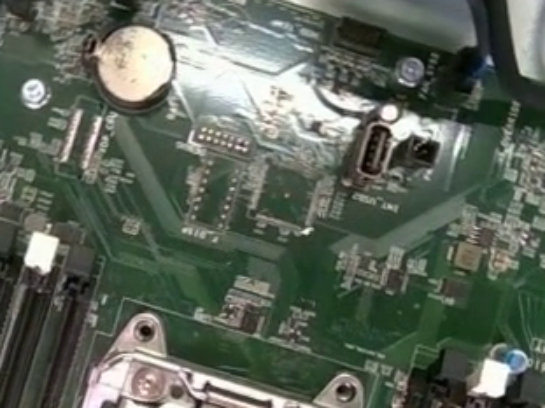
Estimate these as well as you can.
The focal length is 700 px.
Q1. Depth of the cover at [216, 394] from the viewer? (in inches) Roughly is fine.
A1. I'd estimate 7 in.

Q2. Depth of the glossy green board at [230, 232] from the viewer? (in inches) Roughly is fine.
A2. I'd estimate 7 in.

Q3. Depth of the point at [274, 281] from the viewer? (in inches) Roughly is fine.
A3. I'd estimate 7 in.

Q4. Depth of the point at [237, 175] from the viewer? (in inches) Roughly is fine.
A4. I'd estimate 7 in.

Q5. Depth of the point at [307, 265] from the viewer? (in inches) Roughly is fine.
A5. I'd estimate 7 in.

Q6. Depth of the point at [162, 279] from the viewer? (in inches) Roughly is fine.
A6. I'd estimate 7 in.

